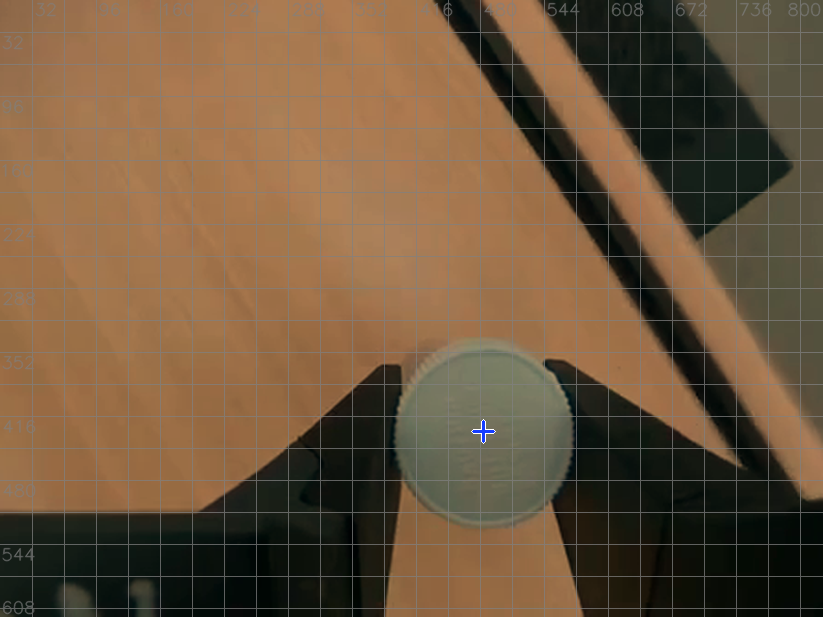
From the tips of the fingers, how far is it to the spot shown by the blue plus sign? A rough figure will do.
3 centimeters
